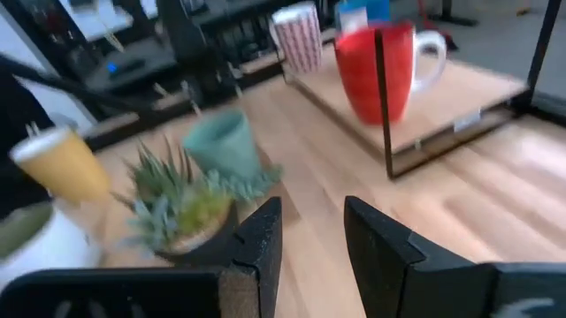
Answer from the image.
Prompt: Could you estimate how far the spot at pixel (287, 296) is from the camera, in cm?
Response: About 27.1 cm from the camera.

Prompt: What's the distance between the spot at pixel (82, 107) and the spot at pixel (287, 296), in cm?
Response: I'd say 307.4 cm.

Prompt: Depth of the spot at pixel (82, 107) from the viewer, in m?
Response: It's roughly 2.615 m from the lens.

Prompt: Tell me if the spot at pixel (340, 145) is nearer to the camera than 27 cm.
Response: no

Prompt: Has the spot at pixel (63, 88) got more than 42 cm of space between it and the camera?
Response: yes

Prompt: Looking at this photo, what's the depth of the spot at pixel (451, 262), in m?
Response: Roughly 0.060 m.

